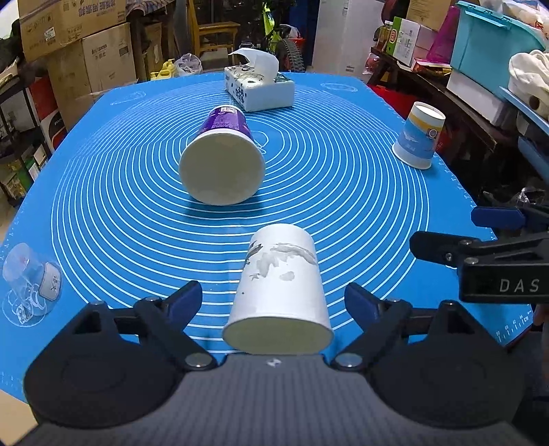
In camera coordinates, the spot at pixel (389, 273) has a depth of 0.218 m.
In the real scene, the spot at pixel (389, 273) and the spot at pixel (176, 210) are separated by 0.220 m, point to point.
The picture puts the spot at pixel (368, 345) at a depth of 0.064 m.
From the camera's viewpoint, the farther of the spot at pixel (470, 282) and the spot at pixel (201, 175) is the spot at pixel (201, 175).
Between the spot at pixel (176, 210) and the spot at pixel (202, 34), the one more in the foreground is the spot at pixel (176, 210).
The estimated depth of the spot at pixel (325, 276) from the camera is 0.215 m.
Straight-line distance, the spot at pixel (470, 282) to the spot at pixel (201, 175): 0.224 m.
